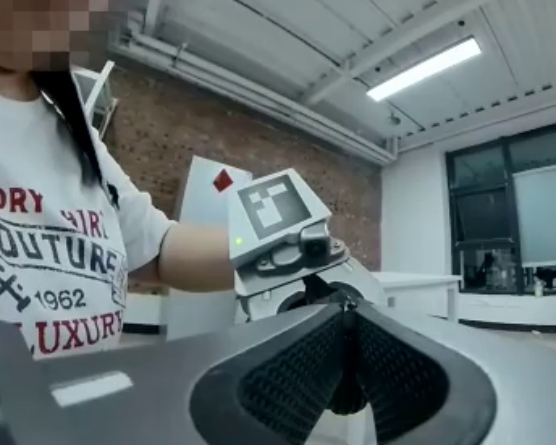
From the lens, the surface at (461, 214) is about 2.862 m away.
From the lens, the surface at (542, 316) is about 1.801 m away.
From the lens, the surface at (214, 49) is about 2.418 m away.
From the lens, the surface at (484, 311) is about 2.466 m away.
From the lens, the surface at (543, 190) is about 1.878 m away.
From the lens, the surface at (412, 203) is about 3.400 m away.
